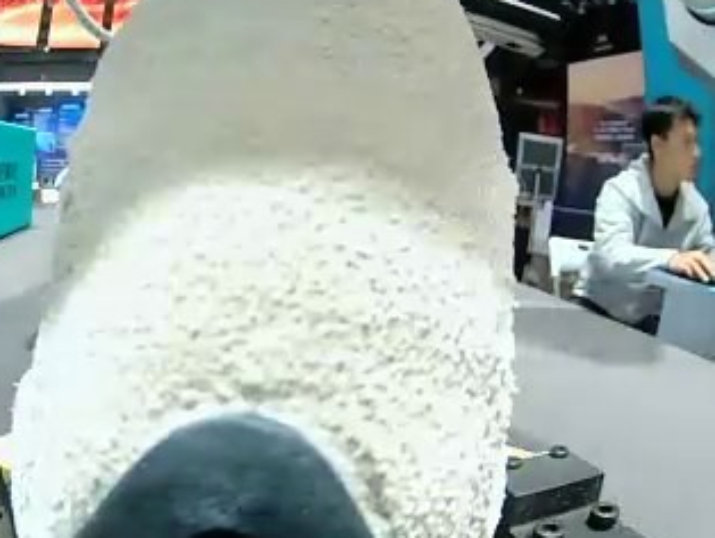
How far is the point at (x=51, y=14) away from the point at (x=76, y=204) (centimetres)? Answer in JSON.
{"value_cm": 566.9}
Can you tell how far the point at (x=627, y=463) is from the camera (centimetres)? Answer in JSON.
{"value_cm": 16.9}
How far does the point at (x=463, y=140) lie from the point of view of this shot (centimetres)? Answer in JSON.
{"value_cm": 6.8}
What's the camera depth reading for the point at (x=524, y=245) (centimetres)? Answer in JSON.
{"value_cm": 265.1}
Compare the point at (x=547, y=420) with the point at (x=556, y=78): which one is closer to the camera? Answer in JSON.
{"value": "point at (x=547, y=420)"}
